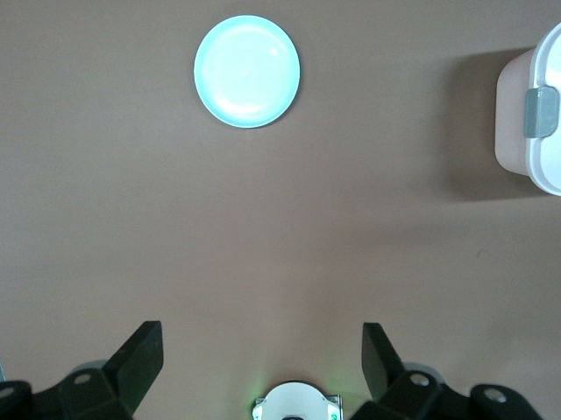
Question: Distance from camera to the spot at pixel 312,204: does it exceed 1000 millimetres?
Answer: no

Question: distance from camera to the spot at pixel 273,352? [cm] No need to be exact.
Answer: about 72 centimetres

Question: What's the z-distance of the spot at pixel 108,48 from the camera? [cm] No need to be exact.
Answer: about 61 centimetres

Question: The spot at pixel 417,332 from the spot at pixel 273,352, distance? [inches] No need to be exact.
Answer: about 12 inches

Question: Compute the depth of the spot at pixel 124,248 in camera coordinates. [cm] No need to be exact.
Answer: about 69 centimetres

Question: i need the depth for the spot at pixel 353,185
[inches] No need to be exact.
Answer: about 25 inches

